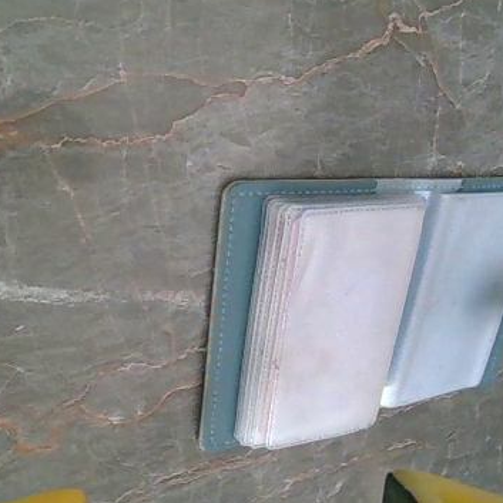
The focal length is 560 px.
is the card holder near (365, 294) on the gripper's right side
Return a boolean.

True

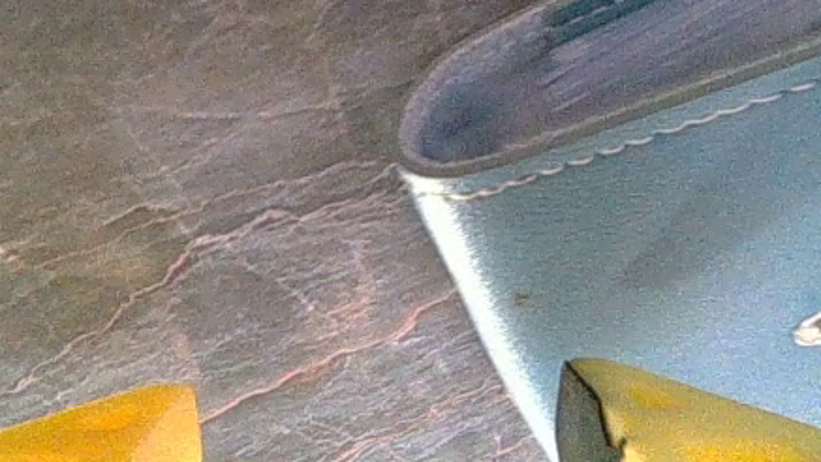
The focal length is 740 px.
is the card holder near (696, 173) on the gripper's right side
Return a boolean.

True

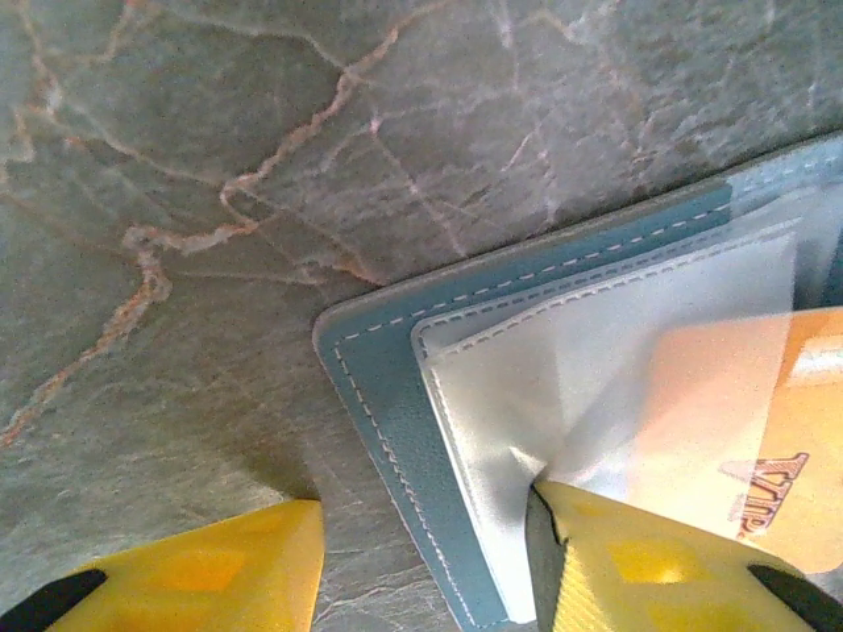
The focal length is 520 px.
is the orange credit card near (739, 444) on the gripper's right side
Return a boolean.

True

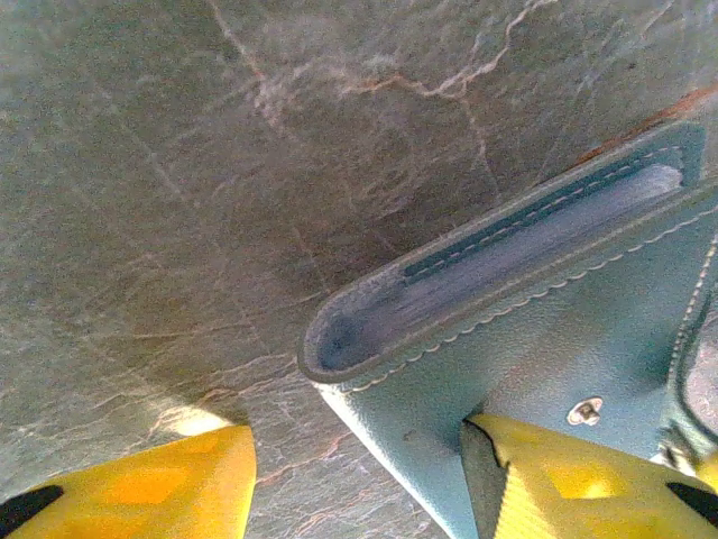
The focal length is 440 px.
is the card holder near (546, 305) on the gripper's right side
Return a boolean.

True

